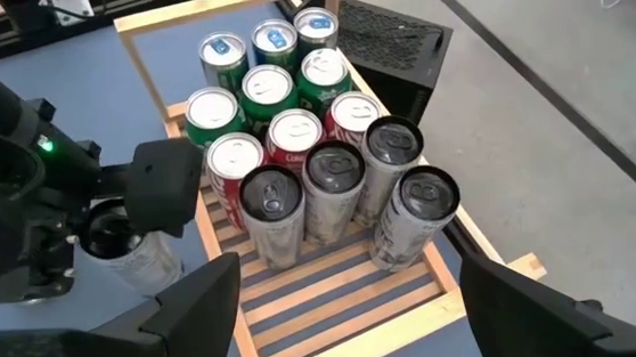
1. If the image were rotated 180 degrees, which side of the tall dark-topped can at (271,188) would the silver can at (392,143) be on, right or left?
left
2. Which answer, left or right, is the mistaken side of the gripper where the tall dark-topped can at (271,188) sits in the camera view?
right
